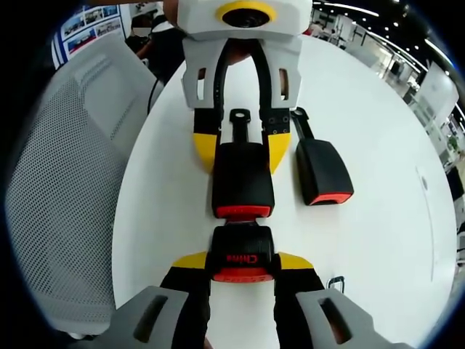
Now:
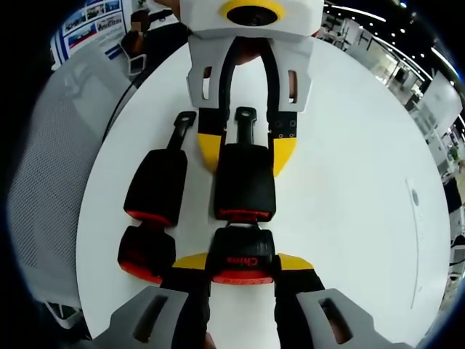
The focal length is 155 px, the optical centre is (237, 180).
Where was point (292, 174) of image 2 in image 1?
hidden
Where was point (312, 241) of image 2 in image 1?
[366, 219]
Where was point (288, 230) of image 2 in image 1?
[350, 211]
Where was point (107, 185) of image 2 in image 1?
[154, 185]
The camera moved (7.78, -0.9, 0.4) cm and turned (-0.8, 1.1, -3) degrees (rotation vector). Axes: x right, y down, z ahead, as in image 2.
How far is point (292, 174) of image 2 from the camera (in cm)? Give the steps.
Same point in image 1: hidden, so can't triangulate
Estimated depth: about 17.1 cm
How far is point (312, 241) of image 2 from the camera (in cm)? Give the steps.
Same point in image 1: (366, 219)
Lens distortion: too large to triangulate
Estimated depth: about 13.9 cm
